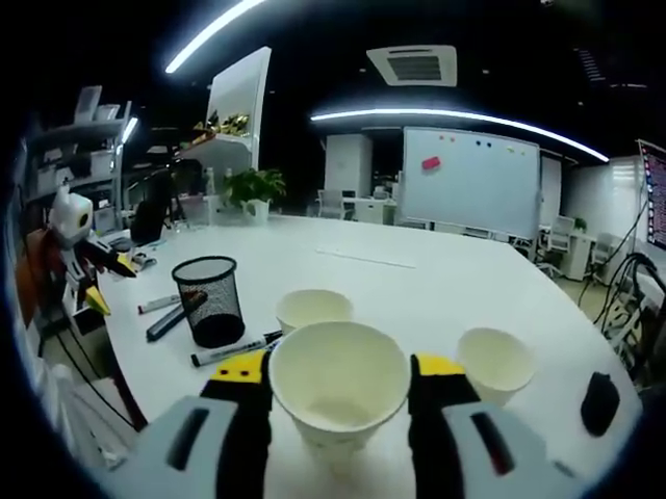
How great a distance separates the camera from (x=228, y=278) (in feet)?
0.744

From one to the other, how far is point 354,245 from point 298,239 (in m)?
0.219

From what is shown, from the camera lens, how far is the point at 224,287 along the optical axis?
0.222 metres

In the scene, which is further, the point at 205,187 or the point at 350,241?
the point at 205,187

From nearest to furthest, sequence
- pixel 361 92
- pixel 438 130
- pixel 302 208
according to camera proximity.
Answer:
pixel 438 130 → pixel 361 92 → pixel 302 208

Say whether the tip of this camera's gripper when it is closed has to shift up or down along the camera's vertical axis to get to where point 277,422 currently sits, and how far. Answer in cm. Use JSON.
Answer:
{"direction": "down", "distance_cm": 9.6}

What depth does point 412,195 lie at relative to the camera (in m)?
1.280

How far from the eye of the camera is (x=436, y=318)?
314mm

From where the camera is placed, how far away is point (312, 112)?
3.853 metres

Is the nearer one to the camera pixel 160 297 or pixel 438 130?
pixel 160 297

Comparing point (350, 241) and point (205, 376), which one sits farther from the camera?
point (350, 241)

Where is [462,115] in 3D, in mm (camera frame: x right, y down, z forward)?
(2164, -2408, 2952)

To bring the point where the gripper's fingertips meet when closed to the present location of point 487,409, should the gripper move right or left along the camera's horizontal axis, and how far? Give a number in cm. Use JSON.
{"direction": "right", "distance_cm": 3.6}

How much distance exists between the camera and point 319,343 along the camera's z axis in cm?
11.5

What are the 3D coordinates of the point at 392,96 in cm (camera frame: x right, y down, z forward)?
(85.5, -258.7, 295.3)

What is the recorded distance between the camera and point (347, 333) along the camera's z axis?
0.390 feet

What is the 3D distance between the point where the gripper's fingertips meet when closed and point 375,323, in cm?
18.9

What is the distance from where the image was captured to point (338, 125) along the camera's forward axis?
5.043 metres

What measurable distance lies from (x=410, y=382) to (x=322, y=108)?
459.5 centimetres

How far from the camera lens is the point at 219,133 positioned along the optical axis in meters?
1.017

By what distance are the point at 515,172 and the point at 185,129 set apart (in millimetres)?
1926

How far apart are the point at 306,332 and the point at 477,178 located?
1332mm

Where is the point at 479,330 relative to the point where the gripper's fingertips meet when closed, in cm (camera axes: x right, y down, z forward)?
(10.4, 1.2, 2.1)

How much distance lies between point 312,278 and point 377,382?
0.370 meters

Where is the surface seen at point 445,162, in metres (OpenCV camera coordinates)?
(0.622, -0.522, 1.133)

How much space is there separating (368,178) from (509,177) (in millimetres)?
5372

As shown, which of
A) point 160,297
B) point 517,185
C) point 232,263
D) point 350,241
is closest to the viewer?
point 232,263
